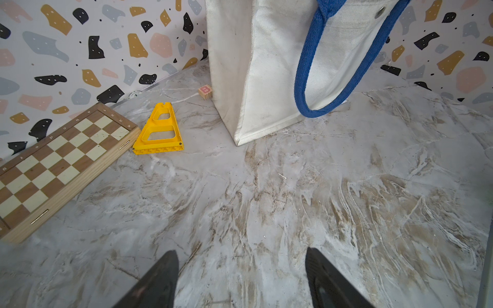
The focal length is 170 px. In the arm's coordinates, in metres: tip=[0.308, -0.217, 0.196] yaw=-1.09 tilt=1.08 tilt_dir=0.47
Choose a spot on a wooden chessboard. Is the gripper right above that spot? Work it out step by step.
Wooden chessboard: at (61, 165)
Going straight down, the gripper lands at: (240, 277)
Error right in the picture ≈ -0.309 m
Error up in the picture ≈ 0.151 m
Picture right, in the arm's axes = (cos(yaw), sin(yaw)) = (cos(-1.09), sin(-1.09)) = (0.462, -0.887)
Picture up, in the arm's axes = (-sin(yaw), cos(yaw)) = (0.887, 0.462)
Move = error right × picture right + error up × picture up = -0.309 × (0.462, -0.887) + 0.151 × (0.887, 0.462) = (-0.009, 0.344) m
New position = tip + move = (0.308, -0.217) + (-0.009, 0.344) = (0.299, 0.127) m
Distance to move = √((-0.009)² + 0.344²) = 0.344 m
Lined up (within 0.02 m)? 0.344 ≥ 0.02, so no
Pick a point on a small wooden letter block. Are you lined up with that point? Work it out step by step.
Small wooden letter block: at (205, 92)
Going straight down, the gripper lands at: (240, 277)
Error right in the picture ≈ -0.090 m
Error up in the picture ≈ 0.360 m
Picture right, in the arm's axes = (cos(yaw), sin(yaw)) = (cos(-1.09), sin(-1.09)) = (0.462, -0.887)
Picture up, in the arm's axes = (-sin(yaw), cos(yaw)) = (0.887, 0.462)
Move = error right × picture right + error up × picture up = -0.090 × (0.462, -0.887) + 0.360 × (0.887, 0.462) = (0.278, 0.246) m
New position = tip + move = (0.308, -0.217) + (0.278, 0.246) = (0.586, 0.029) m
Distance to move = √(0.278² + 0.246²) = 0.371 m
Lined up (within 0.02 m)? 0.371 ≥ 0.02, so no
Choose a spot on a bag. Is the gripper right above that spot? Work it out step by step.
Bag: at (266, 66)
Going straight down, the gripper lands at: (240, 277)
Error right in the picture ≈ 0.035 m
Error up in the picture ≈ 0.239 m
Picture right, in the arm's axes = (cos(yaw), sin(yaw)) = (cos(-1.09), sin(-1.09)) = (0.462, -0.887)
Picture up, in the arm's axes = (-sin(yaw), cos(yaw)) = (0.887, 0.462)
Move = error right × picture right + error up × picture up = 0.035 × (0.462, -0.887) + 0.239 × (0.887, 0.462) = (0.228, 0.079) m
New position = tip + move = (0.308, -0.217) + (0.228, 0.079) = (0.536, -0.138) m
Distance to move = √(0.228² + 0.079²) = 0.241 m
Lined up (within 0.02 m)? 0.241 ≥ 0.02, so no
